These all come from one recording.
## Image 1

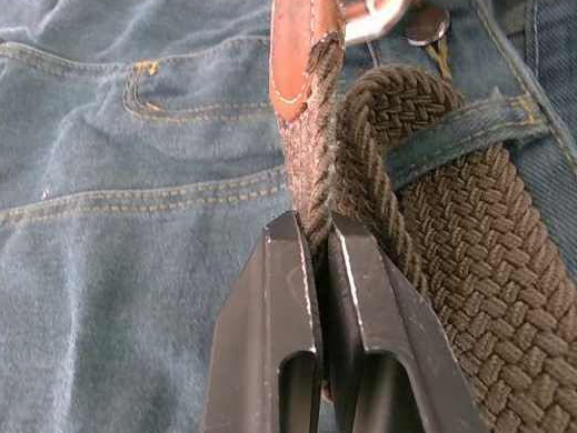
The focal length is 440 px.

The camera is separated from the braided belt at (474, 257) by 0.121m.
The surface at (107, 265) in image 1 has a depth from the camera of 0.166m.
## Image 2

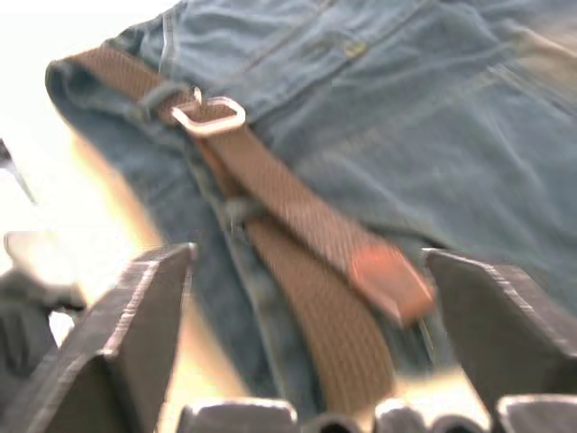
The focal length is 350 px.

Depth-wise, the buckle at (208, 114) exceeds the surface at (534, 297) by 0.168m.
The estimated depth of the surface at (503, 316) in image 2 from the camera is 0.069m.
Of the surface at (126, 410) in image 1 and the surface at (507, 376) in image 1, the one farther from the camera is the surface at (126, 410) in image 1.
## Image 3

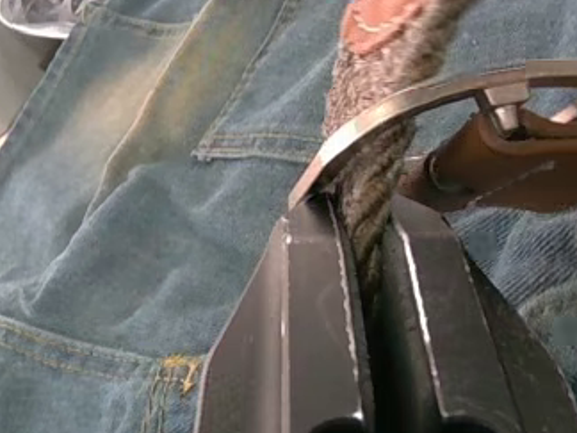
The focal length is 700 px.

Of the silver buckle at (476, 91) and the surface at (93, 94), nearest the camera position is the silver buckle at (476, 91).
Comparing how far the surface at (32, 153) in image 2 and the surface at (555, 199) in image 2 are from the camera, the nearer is the surface at (555, 199) in image 2.
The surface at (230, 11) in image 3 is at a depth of 0.332m.
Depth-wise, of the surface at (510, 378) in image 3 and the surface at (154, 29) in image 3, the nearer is the surface at (510, 378) in image 3.
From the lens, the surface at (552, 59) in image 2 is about 0.252m away.
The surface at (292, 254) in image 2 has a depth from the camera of 0.177m.
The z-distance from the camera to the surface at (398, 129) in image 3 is 0.081m.
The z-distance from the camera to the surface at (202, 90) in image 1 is 0.189m.
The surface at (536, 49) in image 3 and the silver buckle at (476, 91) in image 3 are 0.114m apart.
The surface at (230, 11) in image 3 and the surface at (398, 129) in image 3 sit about 0.269m from each other.
